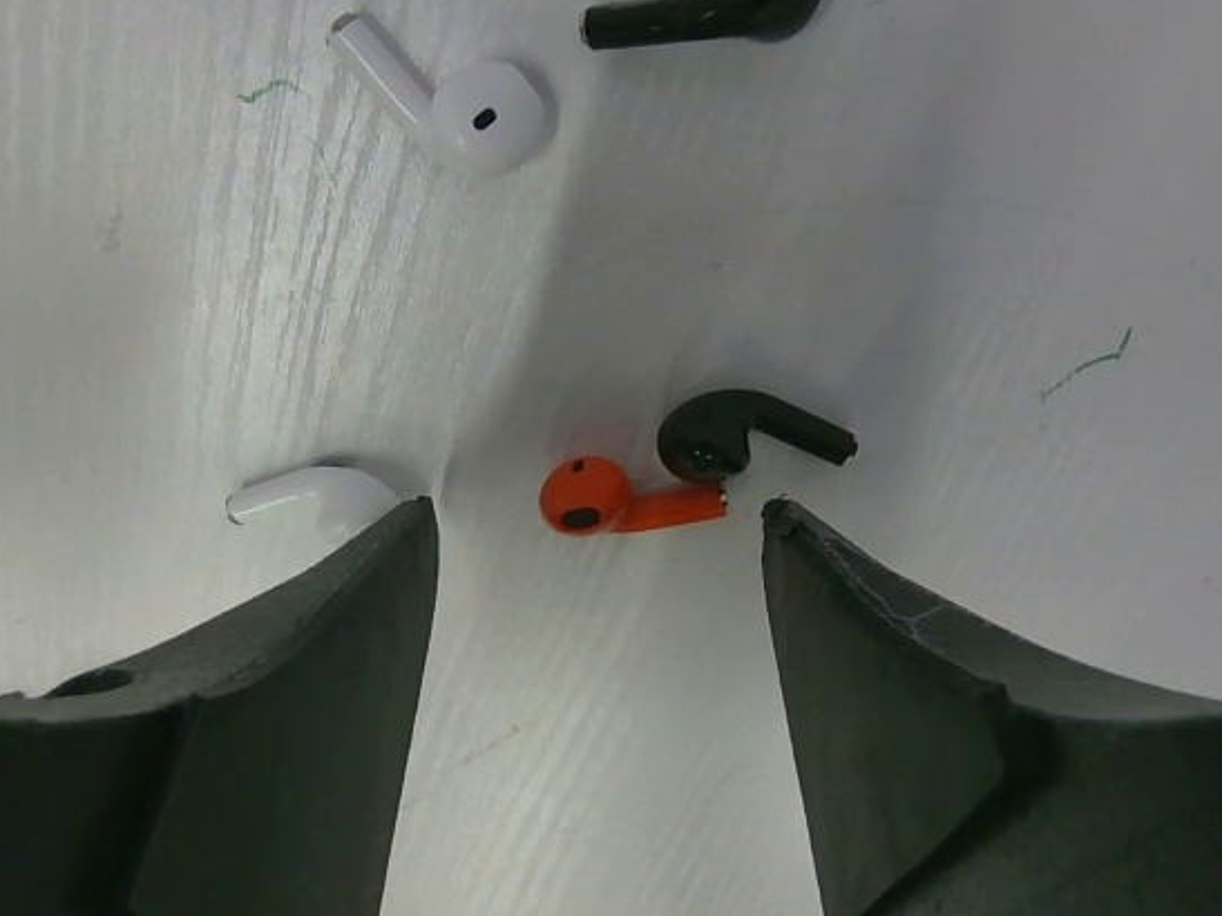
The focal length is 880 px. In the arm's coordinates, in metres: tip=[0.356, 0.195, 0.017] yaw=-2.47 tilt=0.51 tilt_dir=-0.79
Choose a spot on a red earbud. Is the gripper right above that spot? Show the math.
Red earbud: pixel (588, 499)
Where the gripper would land: (599, 517)
Gap right in the picture ≈ -0.001 m
Gap up in the picture ≈ 0.005 m
Picture right, in the arm's axes = (cos(yaw), sin(yaw)) = (cos(-2.47), sin(-2.47)) = (-0.783, -0.622)
Picture up, in the arm's axes = (-sin(yaw), cos(yaw)) = (0.622, -0.783)
Move = gap right * picture right + gap up * picture up = -0.001 * (-0.783, -0.622) + 0.005 * (0.622, -0.783) = (0.004, -0.003) m
New position = tip + move = (0.356, 0.195) + (0.004, -0.003) = (0.360, 0.192) m
Length of the move = sqrt(0.004^2 + (-0.003)^2) = 0.005 m
Lined up (within 0.02 m)? 0.005 < 0.02, so yes
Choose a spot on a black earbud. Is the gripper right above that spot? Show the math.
Black earbud: pixel (707, 432)
Where the gripper would land: (599, 517)
Gap right in the picture ≈ 0.018 m
Gap up in the picture ≈ 0.018 m
Picture right, in the arm's axes = (cos(yaw), sin(yaw)) = (cos(-2.47), sin(-2.47)) = (-0.783, -0.622)
Picture up, in the arm's axes = (-sin(yaw), cos(yaw)) = (0.622, -0.783)
Move = gap right * picture right + gap up * picture up = 0.018 * (-0.783, -0.622) + 0.018 * (0.622, -0.783) = (-0.003, -0.025) m
New position = tip + move = (0.356, 0.195) + (-0.003, -0.025) = (0.353, 0.170) m
Length of the move = sqrt((-0.003)^2 + (-0.025)^2) = 0.025 m
Lined up (within 0.02 m)? 0.025 >= 0.02, so no
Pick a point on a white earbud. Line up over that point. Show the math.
White earbud: pixel (483, 123)
Where the gripper would land: (599, 517)
Gap right in the picture ≈ -0.015 m
Gap up in the picture ≈ 0.064 m
Picture right, in the arm's axes = (cos(yaw), sin(yaw)) = (cos(-2.47), sin(-2.47)) = (-0.783, -0.622)
Picture up, in the arm's axes = (-sin(yaw), cos(yaw)) = (0.622, -0.783)
Move = gap right * picture right + gap up * picture up = -0.015 * (-0.783, -0.622) + 0.064 * (0.622, -0.783) = (0.052, -0.041) m
New position = tip + move = (0.356, 0.195) + (0.052, -0.041) = (0.408, 0.154) m
Length of the move = sqrt(0.052^2 + (-0.041)^2) = 0.066 m
Already lined up (within 0.02 m)? 0.066 >= 0.02, so no
